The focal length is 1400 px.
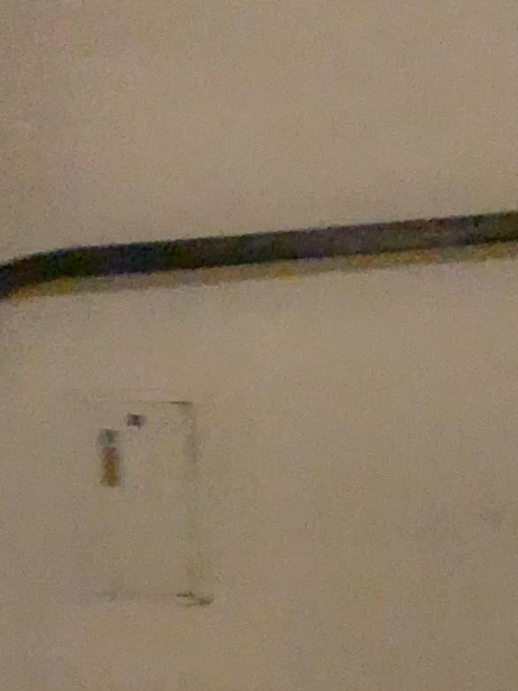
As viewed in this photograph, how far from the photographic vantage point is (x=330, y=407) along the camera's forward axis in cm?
169

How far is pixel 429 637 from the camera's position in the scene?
5.91 ft

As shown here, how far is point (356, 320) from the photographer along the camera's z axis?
5.43ft

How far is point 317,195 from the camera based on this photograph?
1.61 meters

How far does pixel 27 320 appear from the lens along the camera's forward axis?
166 cm

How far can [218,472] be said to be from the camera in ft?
5.64

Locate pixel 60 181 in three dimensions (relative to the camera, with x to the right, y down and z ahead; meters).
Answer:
(-0.22, -0.18, 1.60)

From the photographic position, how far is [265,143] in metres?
1.59

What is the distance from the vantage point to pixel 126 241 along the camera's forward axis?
1624mm

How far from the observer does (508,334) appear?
167 centimetres
